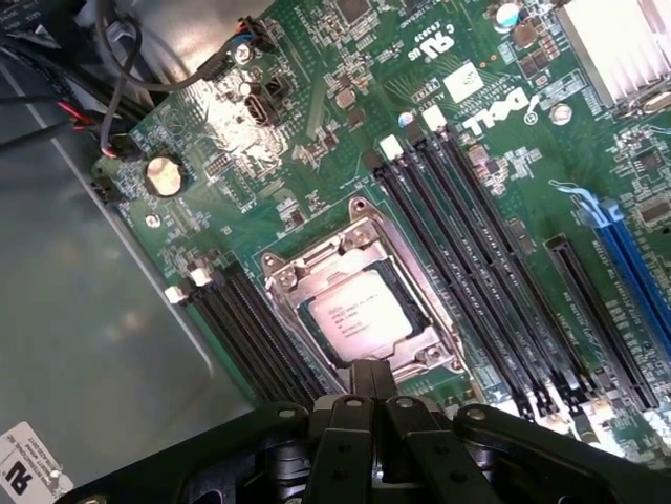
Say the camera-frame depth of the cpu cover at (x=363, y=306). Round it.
20 cm

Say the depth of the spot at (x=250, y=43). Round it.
19 cm

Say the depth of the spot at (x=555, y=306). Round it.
19 cm

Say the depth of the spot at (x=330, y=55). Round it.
18 cm

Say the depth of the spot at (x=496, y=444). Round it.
9 cm

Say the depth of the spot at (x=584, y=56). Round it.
15 cm

